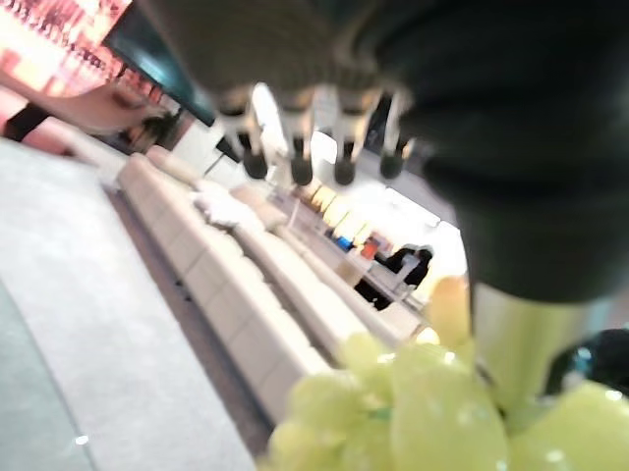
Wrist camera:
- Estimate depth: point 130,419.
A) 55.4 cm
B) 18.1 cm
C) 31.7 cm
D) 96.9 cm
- D) 96.9 cm
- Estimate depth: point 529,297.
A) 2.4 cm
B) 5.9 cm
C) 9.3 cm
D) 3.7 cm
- B) 5.9 cm
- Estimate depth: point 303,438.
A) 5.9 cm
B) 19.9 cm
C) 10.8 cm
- C) 10.8 cm
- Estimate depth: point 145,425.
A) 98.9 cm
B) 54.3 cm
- A) 98.9 cm
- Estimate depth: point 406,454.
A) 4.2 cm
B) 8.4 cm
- B) 8.4 cm
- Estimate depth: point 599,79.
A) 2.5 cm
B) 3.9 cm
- B) 3.9 cm
